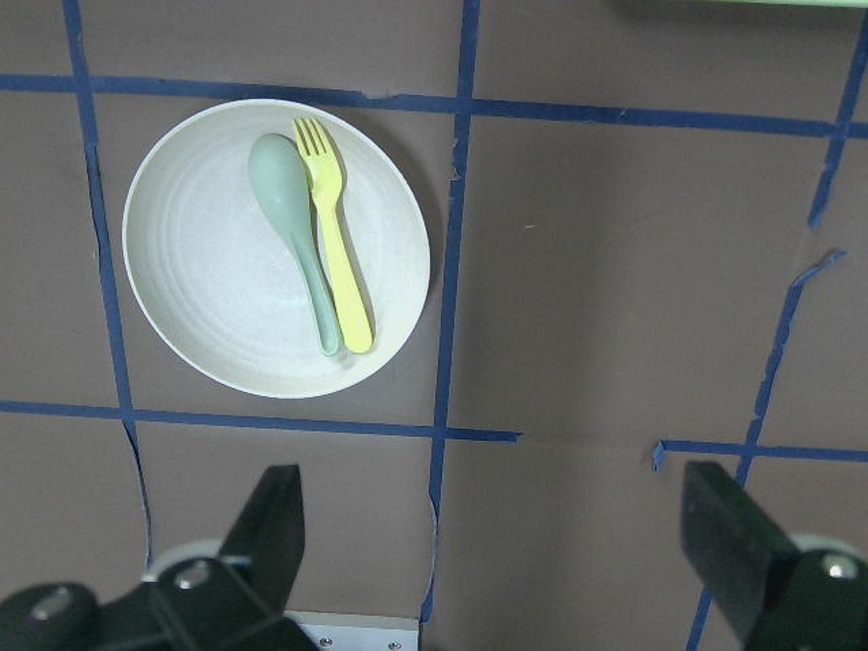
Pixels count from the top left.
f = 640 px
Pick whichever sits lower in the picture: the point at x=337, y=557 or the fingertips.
The point at x=337, y=557.
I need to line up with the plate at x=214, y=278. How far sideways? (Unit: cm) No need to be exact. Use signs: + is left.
18
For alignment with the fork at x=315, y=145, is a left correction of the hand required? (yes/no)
Yes.
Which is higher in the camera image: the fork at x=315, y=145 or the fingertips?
The fork at x=315, y=145.
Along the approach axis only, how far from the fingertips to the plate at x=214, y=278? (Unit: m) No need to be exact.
0.28
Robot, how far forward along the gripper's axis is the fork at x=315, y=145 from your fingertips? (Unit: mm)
263
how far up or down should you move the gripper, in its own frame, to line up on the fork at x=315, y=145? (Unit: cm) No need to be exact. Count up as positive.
10
